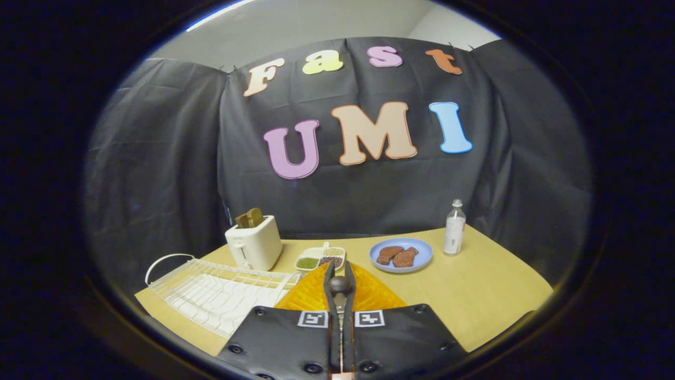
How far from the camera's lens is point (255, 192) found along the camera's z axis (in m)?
0.855

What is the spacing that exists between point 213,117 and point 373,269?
1206mm

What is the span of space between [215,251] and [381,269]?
0.708 metres

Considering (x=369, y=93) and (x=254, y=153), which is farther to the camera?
(x=254, y=153)

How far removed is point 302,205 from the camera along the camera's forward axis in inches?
32.68

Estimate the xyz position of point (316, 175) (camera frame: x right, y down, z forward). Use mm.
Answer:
(-99, -78, 801)

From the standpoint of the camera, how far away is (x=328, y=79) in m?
0.714

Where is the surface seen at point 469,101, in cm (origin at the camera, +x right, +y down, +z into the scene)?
(66.5, -53.0, 57.1)

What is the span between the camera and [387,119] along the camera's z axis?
70.8cm

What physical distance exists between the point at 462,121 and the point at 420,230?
64.8cm

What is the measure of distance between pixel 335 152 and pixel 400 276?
0.625m

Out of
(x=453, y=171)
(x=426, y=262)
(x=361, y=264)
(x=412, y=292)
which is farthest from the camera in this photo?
(x=453, y=171)

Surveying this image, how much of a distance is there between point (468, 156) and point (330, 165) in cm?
66.2

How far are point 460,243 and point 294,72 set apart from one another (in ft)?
3.850

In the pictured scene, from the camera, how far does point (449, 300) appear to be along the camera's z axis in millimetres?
241

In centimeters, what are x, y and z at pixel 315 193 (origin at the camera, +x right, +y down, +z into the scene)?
(-10.2, 2.1, 81.3)

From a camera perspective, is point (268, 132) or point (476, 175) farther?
point (268, 132)

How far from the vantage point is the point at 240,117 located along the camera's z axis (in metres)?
0.792

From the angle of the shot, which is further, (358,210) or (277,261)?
(358,210)

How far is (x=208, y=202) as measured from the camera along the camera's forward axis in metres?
0.775

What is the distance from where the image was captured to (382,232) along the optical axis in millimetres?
781

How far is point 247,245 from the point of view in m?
0.428

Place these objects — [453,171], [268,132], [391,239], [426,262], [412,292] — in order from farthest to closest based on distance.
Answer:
[268,132] > [453,171] > [391,239] > [426,262] > [412,292]
